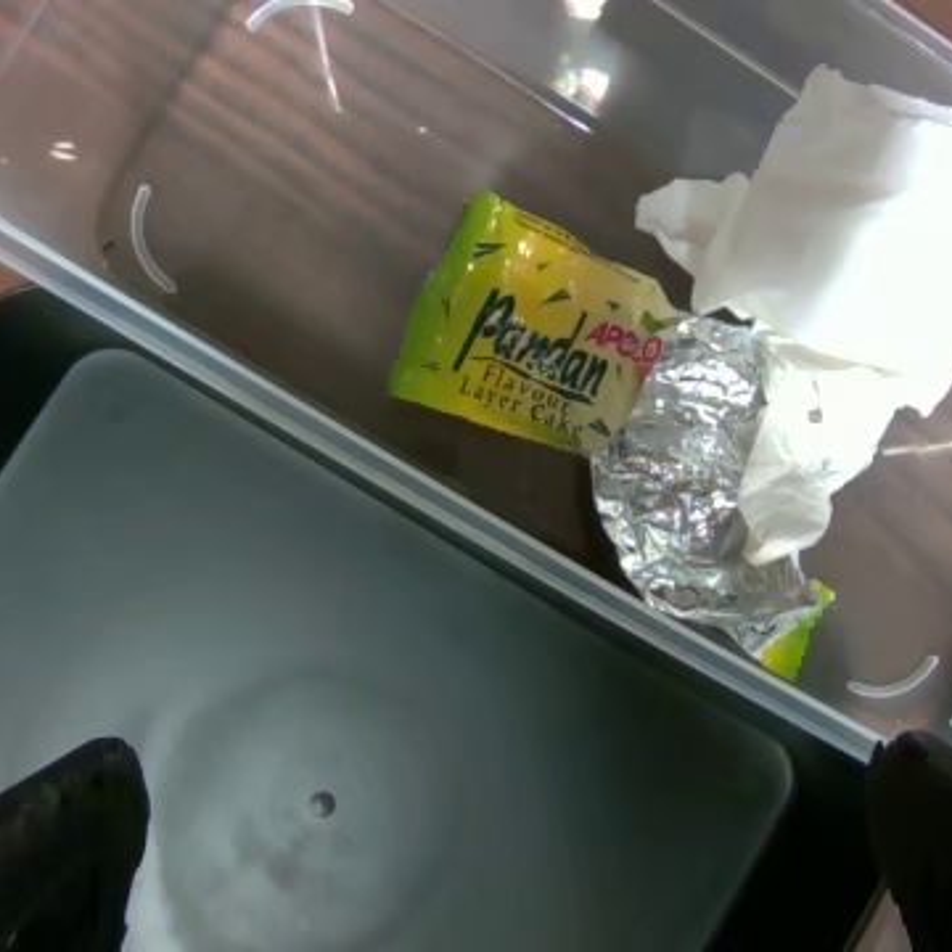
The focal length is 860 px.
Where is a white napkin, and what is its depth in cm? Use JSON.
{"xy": [850, 247], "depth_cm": 19.9}
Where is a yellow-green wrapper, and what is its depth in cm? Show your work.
Pixel: (532, 347)
Endpoints: (424, 284), (637, 391)
Apparent size = sqrt((637 - 424)^2 + (391 - 284)^2) = 238 px
Real size: about 6.5 cm
Depth = focal length * real size / apparent size = 860 * 6.5 / 238 = 23.5 cm
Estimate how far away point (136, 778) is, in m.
0.10
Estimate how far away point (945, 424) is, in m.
0.27
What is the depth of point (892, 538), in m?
0.27
